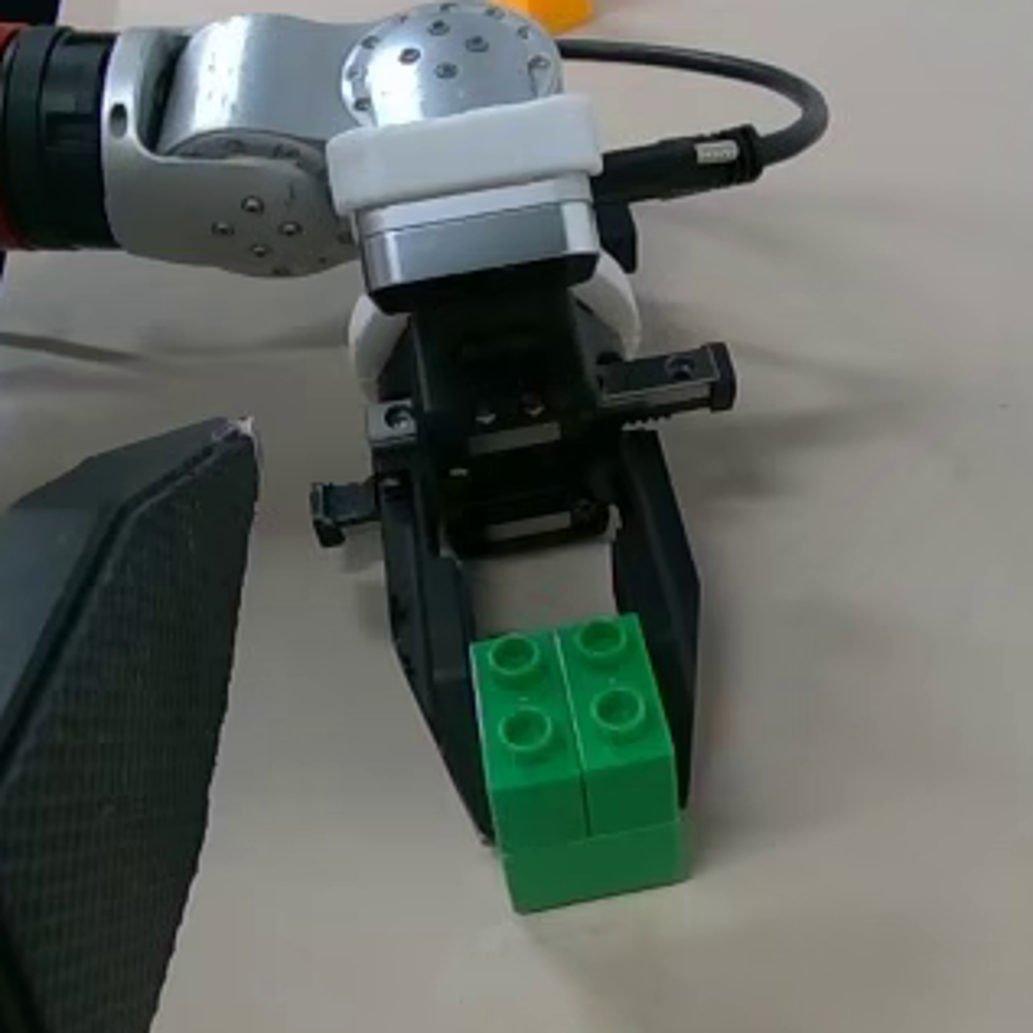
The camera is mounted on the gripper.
[request] What is the longest measurement of the green cube seen at (614, 698) in centimeters? Round it.
[reply] approximately 4 centimetres
[request] At what distance from the camera does the green cube seen at (614, 698) appear in centimeters? Round it.
[reply] approximately 22 centimetres
